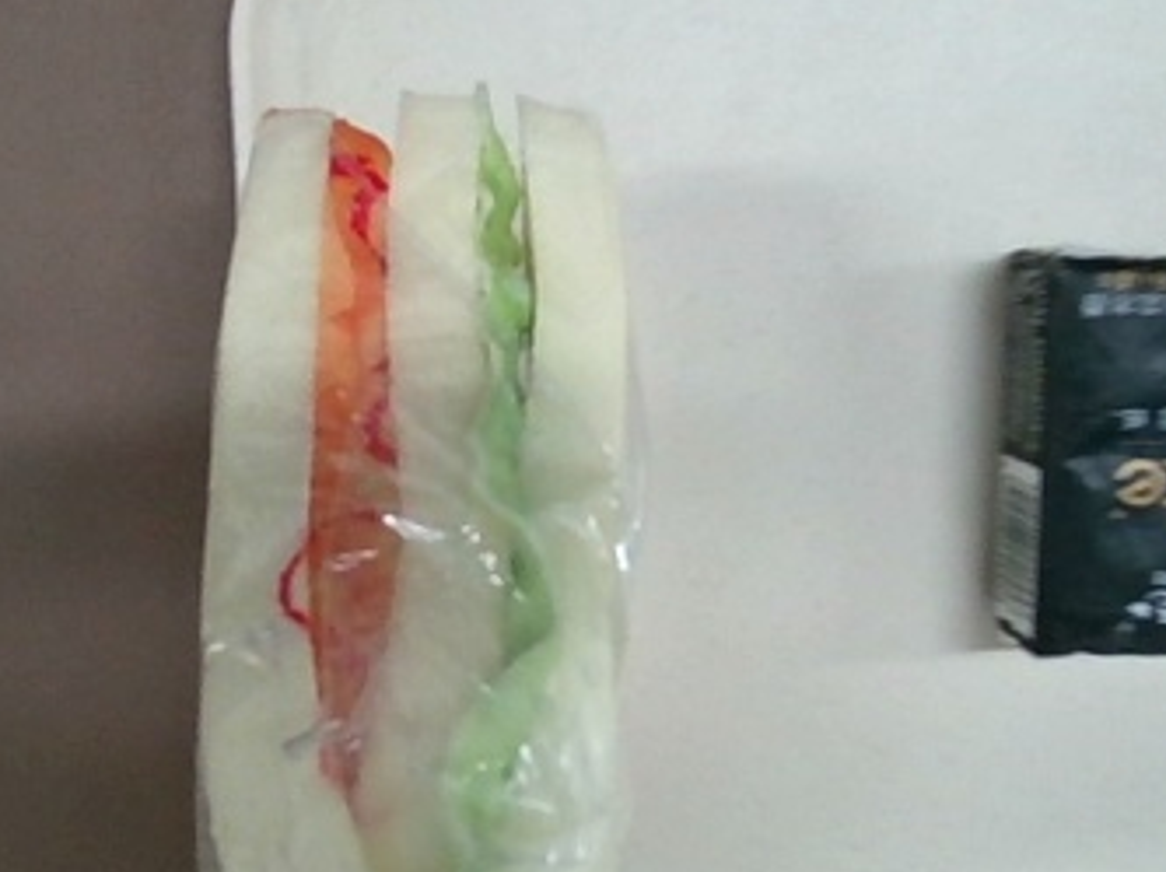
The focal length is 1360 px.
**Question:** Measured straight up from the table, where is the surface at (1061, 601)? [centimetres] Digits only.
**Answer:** 2.6

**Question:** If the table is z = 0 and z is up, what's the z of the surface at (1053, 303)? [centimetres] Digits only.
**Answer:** 2.7

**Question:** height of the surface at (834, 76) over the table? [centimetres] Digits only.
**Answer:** 0.0

